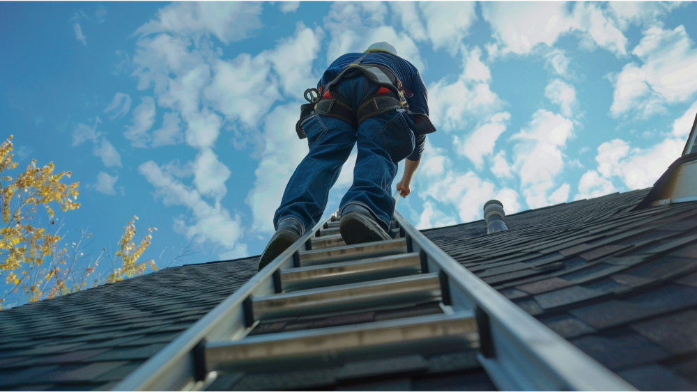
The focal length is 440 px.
Between the man climbing ladder at (378, 134) and the ladder rung step at (345, 342), the one more in the foreground is the ladder rung step.
The picture puts the point at (349, 87) at a depth of 1.58m.
The safety harness at (368, 104) lies at roughly 1.54m from the camera.
The worker's blue jeans at (336, 151) lies at roughly 1.53m from the camera.
